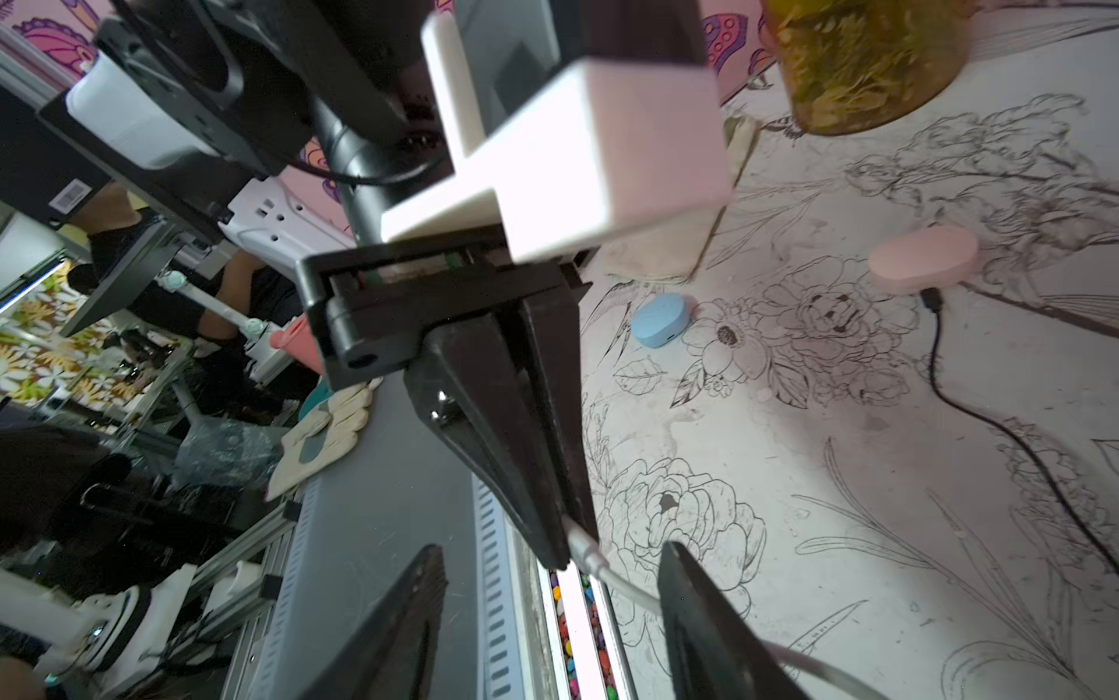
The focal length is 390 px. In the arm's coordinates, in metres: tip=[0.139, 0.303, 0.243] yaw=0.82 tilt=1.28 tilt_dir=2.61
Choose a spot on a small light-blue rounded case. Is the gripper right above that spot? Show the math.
Small light-blue rounded case: pixel (661, 319)
Where the gripper would land: (774, 669)
Gap right in the picture ≈ -0.008 m
Gap up in the picture ≈ 0.258 m
Picture right, in the arm's axes = (cos(yaw), sin(yaw)) = (cos(0.82), sin(0.82)) = (0.682, 0.731)
Picture up, in the arm's axes = (-sin(yaw), cos(yaw)) = (-0.731, 0.682)
Move = gap right × picture right + gap up × picture up = -0.008 × (0.682, 0.731) + 0.258 × (-0.731, 0.682) = (-0.194, 0.170) m
New position = tip + move = (0.139, 0.303) + (-0.194, 0.170) = (-0.055, 0.473) m
Length of the move = √((-0.194)² + 0.170²) = 0.258 m
Lined up (within 0.02 m)? 0.258 ≥ 0.02, so no
